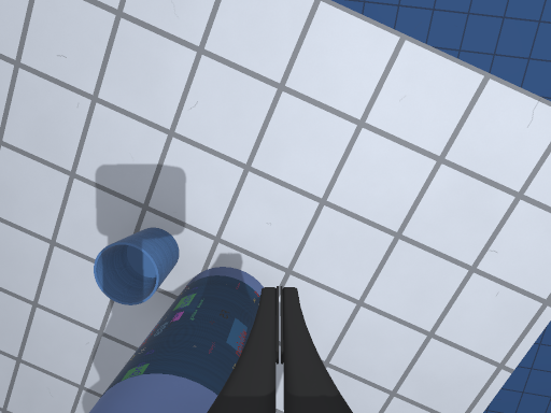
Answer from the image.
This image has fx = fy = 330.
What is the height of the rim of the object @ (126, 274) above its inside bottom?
Around 1.3 in
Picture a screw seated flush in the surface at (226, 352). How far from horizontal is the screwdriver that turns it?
Around 0°
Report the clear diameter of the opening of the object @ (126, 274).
Around 1.5 in
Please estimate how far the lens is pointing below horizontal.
Around 77°
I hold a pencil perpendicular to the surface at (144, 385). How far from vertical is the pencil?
Around 90°
